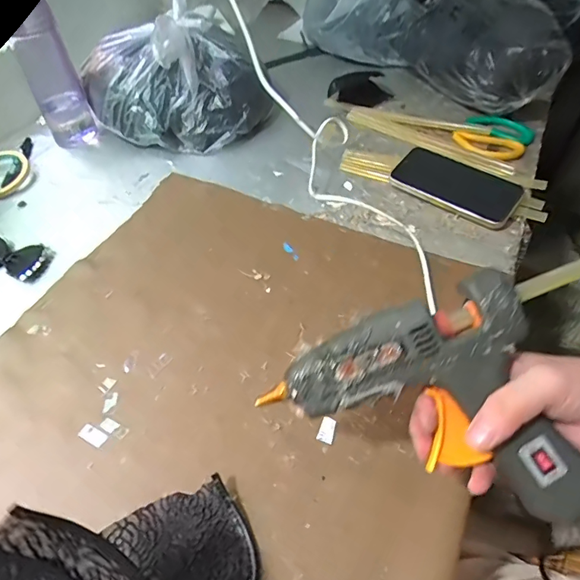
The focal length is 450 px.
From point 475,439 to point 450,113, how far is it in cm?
65.5

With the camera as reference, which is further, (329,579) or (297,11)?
(297,11)

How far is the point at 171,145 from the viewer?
2.240 ft

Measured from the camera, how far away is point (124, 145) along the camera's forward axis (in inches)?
28.42

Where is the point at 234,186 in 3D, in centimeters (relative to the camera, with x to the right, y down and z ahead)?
(-7.9, -14.8, 64.4)

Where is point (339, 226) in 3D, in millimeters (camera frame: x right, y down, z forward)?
(62, -80, 570)

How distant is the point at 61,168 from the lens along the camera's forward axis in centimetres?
68.5

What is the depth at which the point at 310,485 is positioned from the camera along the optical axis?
1.204 ft

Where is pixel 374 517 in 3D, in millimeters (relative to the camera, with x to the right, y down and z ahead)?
(64, 173, 347)

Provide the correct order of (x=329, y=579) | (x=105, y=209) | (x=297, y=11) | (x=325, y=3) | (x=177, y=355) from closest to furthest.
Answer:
(x=329, y=579) < (x=177, y=355) < (x=105, y=209) < (x=325, y=3) < (x=297, y=11)

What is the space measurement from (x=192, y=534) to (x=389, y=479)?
0.517 feet

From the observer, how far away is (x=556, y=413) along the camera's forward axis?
27.9 cm

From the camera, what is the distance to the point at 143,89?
2.149ft

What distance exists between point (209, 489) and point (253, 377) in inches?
4.43

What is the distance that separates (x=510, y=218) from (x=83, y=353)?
1.673 feet

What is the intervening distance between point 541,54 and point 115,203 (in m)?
0.593

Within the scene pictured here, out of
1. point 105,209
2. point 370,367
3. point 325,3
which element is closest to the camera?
point 370,367

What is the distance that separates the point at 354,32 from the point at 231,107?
11.44 inches

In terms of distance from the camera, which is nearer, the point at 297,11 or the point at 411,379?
the point at 411,379

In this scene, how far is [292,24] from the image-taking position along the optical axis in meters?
1.015

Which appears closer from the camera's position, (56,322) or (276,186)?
(56,322)

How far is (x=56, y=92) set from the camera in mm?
685

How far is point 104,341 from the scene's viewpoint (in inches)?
18.44
